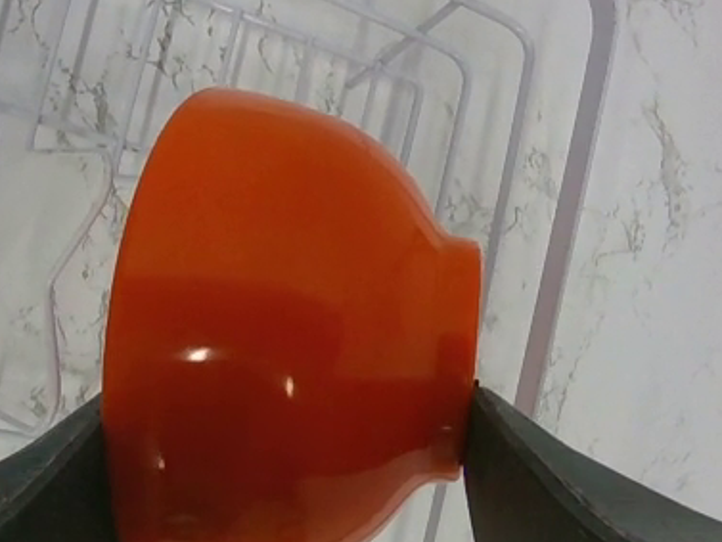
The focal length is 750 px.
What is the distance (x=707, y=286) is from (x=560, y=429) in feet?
0.39

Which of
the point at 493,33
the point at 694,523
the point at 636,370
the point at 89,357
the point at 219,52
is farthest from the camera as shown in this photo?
the point at 636,370

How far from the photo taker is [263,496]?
124mm

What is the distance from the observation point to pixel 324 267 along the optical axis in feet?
0.43

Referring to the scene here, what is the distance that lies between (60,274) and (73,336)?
2.4 cm

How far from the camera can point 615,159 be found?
385 millimetres

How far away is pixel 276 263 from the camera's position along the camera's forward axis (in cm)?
12.8

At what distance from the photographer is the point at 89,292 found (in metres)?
0.28

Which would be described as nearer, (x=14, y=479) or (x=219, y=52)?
(x=14, y=479)

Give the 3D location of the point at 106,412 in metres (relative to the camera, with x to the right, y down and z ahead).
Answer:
(-0.041, 0.023, 0.118)

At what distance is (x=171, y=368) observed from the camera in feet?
0.39

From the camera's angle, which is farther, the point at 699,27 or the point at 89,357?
the point at 699,27

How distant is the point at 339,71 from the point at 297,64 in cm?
1.9

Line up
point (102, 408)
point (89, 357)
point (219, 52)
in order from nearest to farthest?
point (102, 408) → point (89, 357) → point (219, 52)

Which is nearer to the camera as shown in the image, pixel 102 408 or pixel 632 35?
pixel 102 408

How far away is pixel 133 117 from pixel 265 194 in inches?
6.99

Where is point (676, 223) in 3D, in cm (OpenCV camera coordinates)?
(16.3, -2.5, 40.2)

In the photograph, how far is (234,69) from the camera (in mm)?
305

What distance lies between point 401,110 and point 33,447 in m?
0.26

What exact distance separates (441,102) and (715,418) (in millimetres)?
229

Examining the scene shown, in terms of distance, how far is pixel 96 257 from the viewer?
11.08 inches

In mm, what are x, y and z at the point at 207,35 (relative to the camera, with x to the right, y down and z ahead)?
(-62, -95, 301)

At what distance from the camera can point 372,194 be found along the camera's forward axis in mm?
144
